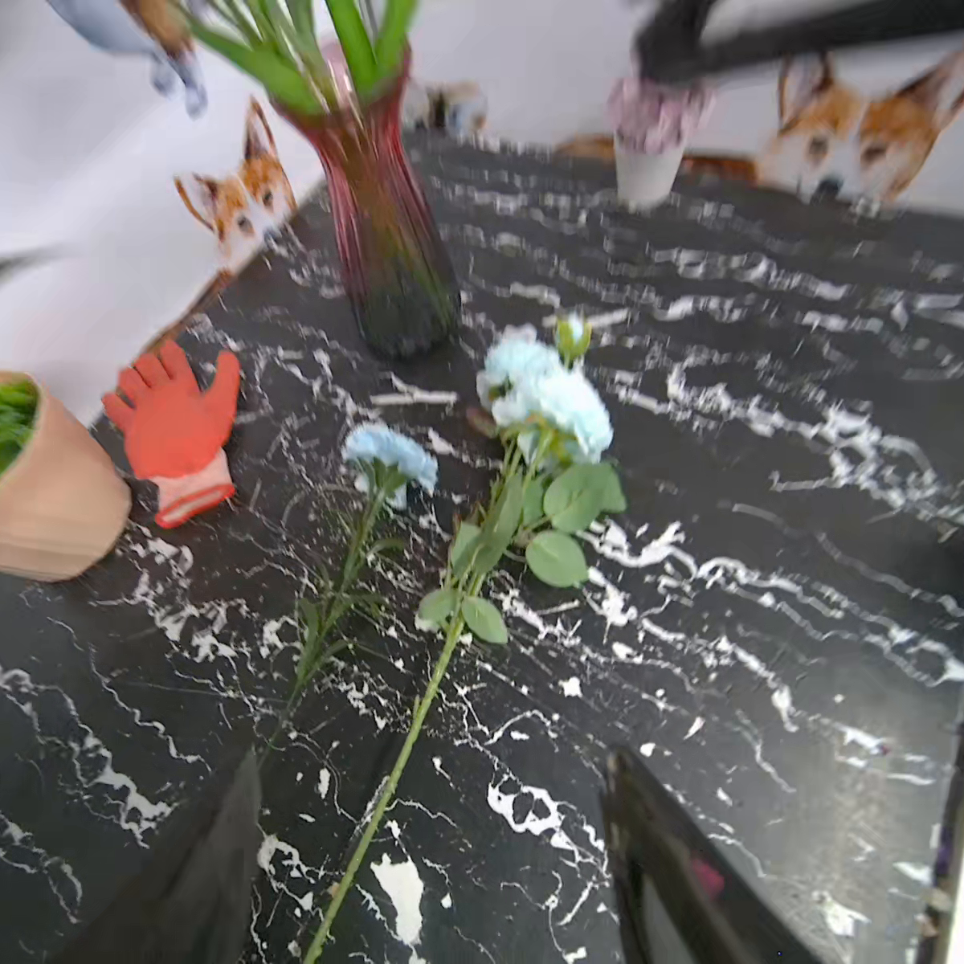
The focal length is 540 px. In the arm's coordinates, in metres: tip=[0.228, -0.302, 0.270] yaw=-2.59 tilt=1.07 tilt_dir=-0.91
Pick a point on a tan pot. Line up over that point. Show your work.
Tan pot: at (10, 491)
Going straight down, the gripper lands at: (520, 830)
Offset right in the image ≈ -0.321 m
Offset up in the image ≈ 0.182 m
Image right, in the arm's axes = (cos(yaw), sin(yaw)) = (cos(-2.59), sin(-2.59)) = (-0.852, -0.524)
Image up, in the arm's axes = (-sin(yaw), cos(yaw)) = (0.524, -0.852)
Move = offset right × image right + offset up × image up = -0.321 × (-0.852, -0.524) + 0.182 × (0.524, -0.852) = (0.369, 0.013) m
Target = tip + move = (0.228, -0.302) + (0.369, 0.013) = (0.597, -0.289) m
Distance to move = √(0.369² + 0.013²) = 0.369 m
Lined up before moving (within 0.02 m)? 0.369 ≥ 0.02, so no
